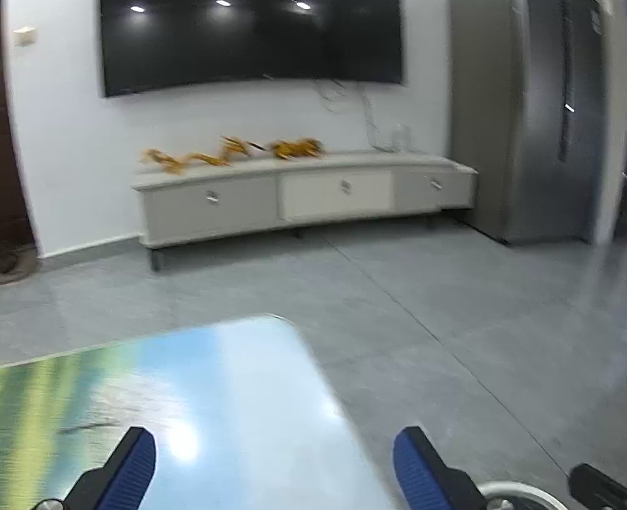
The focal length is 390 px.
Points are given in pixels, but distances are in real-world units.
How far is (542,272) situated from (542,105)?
3.037 ft

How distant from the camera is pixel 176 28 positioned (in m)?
1.496

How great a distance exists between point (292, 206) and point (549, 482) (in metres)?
1.527

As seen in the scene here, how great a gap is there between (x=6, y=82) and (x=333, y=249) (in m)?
2.317

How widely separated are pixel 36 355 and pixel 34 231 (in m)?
0.883

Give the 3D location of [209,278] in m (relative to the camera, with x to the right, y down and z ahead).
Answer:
(-0.441, 0.095, 1.597)

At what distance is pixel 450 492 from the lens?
0.232 feet

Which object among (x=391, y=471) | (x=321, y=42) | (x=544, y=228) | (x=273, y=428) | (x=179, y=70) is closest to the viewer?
(x=273, y=428)

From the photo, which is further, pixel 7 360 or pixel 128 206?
pixel 128 206

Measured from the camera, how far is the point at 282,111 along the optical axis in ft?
6.267

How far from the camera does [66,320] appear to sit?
4.185ft

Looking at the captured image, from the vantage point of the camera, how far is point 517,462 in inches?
29.12

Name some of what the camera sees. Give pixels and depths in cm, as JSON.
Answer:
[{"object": "glossy landscape-print tabletop", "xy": [218, 470], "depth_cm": 25.0}]

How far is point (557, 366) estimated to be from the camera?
3.535 ft

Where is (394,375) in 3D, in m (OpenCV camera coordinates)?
(0.237, 0.334, 1.042)

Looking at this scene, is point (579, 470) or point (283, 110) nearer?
point (579, 470)

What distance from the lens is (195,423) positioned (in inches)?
11.58

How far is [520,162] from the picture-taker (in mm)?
1851
